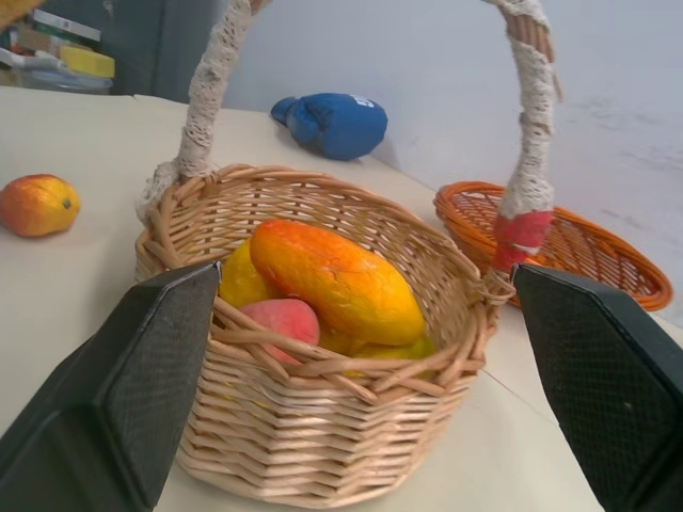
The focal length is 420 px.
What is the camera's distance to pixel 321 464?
0.604 ft

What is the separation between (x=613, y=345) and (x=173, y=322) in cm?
7.2

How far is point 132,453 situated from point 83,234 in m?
0.341

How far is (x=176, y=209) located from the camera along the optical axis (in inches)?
9.43

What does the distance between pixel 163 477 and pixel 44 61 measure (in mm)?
1295

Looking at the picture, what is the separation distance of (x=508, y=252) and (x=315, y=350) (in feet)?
0.385

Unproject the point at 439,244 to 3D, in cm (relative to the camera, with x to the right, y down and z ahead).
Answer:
(7.4, -0.6, 31.0)

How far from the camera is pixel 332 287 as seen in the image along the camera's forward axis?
24.4cm

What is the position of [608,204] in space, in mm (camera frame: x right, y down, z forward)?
(391, -70, 607)

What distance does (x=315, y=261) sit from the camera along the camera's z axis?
0.247 metres

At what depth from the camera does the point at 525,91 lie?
0.190 meters

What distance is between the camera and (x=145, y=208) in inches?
8.85

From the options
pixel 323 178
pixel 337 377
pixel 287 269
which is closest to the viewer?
pixel 337 377

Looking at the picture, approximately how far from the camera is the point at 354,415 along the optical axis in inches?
6.65

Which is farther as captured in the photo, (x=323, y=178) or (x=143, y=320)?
(x=323, y=178)

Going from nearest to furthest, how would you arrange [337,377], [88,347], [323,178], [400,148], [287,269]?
[88,347]
[337,377]
[287,269]
[323,178]
[400,148]

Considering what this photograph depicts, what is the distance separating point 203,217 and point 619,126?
23.56 inches

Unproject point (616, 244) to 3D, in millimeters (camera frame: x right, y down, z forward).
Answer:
(374, -10, 564)

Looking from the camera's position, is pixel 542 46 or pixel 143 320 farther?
pixel 542 46

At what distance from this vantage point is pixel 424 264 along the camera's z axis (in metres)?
0.320

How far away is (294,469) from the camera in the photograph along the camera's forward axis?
185 millimetres

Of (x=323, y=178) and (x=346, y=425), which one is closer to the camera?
(x=346, y=425)

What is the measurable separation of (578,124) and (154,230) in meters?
0.633
